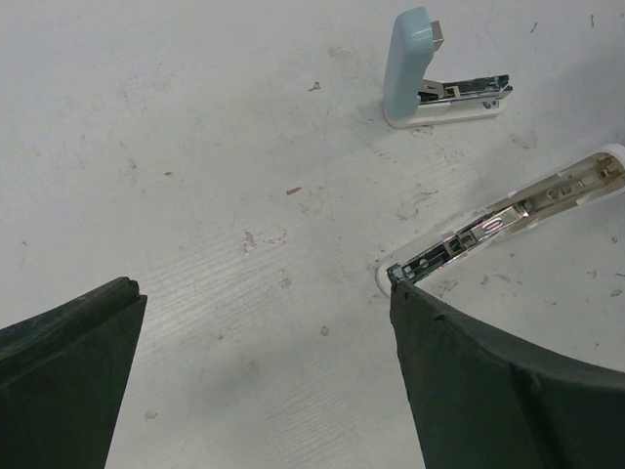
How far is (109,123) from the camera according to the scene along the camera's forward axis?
12.55 inches

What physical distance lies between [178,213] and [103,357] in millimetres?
214

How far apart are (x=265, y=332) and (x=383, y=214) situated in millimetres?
131

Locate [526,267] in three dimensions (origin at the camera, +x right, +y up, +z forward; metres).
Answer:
(0.173, -0.027, 0.356)

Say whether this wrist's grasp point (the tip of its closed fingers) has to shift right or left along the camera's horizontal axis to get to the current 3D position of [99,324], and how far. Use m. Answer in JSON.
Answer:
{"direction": "left", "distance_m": 0.040}

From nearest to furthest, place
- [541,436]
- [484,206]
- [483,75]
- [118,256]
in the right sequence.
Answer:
1. [541,436]
2. [118,256]
3. [484,206]
4. [483,75]

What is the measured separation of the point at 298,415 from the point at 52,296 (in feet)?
0.65

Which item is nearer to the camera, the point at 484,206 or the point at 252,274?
the point at 252,274

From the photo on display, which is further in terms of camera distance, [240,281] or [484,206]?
[484,206]

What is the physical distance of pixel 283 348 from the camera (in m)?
0.31

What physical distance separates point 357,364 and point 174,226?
0.17 m

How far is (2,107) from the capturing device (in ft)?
1.00

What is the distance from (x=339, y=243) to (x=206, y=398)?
0.15 meters

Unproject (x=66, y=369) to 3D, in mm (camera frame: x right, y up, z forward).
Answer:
(-57, -31, 92)

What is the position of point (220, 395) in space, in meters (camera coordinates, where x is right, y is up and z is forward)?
(-0.066, -0.115, 0.295)

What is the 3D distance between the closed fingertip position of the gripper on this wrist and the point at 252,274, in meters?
0.17

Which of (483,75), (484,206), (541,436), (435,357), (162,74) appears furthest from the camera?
(483,75)

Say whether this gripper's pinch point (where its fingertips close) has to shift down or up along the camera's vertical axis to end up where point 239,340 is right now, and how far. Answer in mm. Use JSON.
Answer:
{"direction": "down", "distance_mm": 59}

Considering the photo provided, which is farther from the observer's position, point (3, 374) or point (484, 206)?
point (484, 206)

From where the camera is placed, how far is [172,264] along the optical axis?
307 millimetres

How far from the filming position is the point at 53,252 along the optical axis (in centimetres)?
29.3

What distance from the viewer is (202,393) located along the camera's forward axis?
0.961 feet

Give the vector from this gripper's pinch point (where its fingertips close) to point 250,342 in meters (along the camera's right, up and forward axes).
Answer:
(-0.028, -0.060, 0.157)

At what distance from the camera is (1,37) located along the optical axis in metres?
0.32

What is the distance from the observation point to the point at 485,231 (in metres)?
0.32

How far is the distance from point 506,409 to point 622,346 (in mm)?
359

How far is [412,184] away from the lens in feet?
1.16
